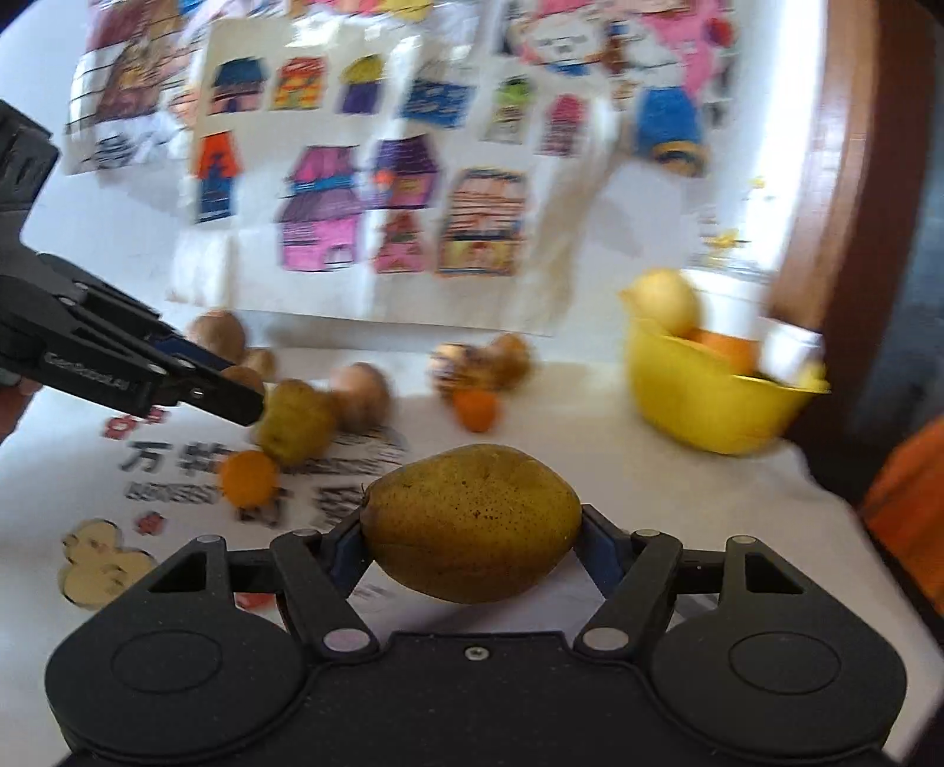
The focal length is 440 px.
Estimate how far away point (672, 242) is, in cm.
41.8
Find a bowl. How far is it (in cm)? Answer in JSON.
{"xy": [708, 407], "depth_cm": 31.7}
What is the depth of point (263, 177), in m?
0.30
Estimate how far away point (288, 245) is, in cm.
33.5
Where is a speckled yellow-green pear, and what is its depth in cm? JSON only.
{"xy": [472, 522], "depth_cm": 10.8}
